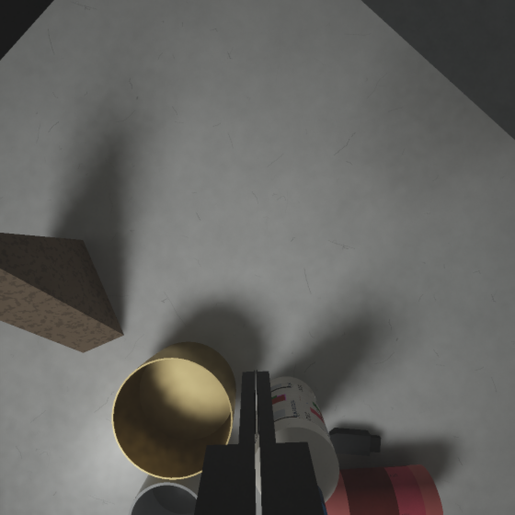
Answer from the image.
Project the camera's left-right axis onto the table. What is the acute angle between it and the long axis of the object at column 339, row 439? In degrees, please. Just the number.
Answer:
4
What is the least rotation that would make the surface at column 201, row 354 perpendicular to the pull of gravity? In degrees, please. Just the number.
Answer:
88
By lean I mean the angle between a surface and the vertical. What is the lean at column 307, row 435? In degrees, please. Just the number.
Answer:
36
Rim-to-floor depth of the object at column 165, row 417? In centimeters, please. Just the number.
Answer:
5
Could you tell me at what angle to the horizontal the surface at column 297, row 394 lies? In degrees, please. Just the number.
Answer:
90
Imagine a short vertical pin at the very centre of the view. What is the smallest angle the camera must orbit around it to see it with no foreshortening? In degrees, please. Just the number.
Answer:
89
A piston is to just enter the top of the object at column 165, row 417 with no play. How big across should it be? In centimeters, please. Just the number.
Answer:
10
